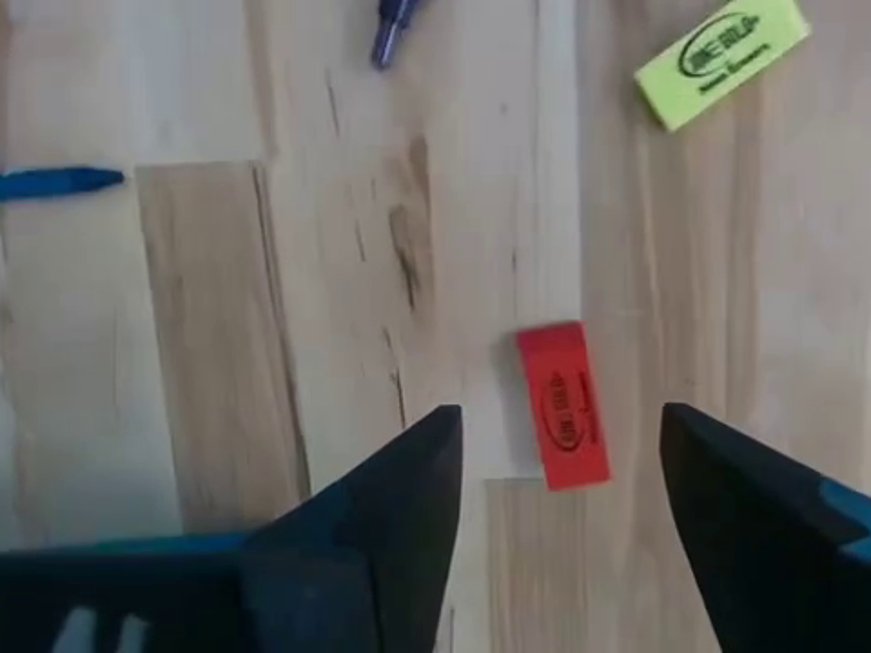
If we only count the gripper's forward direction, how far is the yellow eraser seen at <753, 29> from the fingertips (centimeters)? That'd be 8.7 cm.
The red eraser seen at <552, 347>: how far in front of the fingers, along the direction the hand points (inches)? Around 2.7 in forward.
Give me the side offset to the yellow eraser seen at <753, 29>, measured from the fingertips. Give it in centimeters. Maybe 5.6 cm to the right.
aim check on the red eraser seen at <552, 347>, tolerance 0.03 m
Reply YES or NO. YES
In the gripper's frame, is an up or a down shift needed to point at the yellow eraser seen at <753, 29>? Move the gripper up.
